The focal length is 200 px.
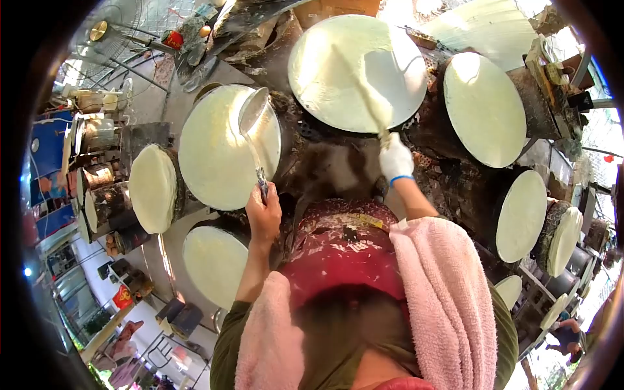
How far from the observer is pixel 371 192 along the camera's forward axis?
133.9cm

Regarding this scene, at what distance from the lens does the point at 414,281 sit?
0.204 m

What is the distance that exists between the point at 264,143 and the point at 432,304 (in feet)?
1.696

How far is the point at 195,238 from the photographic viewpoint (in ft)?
2.066

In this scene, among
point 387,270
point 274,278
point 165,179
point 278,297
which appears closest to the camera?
point 278,297

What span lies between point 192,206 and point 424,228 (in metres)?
0.930

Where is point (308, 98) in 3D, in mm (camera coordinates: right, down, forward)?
(-47, -291, 475)

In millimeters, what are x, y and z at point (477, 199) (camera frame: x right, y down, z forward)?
(654, -37, 682)

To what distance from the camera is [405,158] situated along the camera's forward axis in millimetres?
439

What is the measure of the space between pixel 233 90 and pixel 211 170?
254 millimetres

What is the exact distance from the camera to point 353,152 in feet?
4.137

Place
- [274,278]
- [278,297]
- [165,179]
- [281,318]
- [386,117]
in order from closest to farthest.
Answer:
[281,318] → [278,297] → [274,278] → [386,117] → [165,179]

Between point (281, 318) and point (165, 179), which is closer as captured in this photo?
point (281, 318)

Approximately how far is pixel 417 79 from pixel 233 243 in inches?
29.58

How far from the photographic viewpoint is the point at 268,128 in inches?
19.61

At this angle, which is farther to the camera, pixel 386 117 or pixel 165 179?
pixel 165 179

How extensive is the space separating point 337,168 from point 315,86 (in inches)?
33.40

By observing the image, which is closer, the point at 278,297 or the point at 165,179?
the point at 278,297

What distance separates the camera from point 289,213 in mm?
1068

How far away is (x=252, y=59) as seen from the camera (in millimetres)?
557

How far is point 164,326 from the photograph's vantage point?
4.885 feet

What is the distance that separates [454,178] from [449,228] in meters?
0.801

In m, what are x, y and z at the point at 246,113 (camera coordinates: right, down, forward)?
(-0.154, -0.183, 0.335)
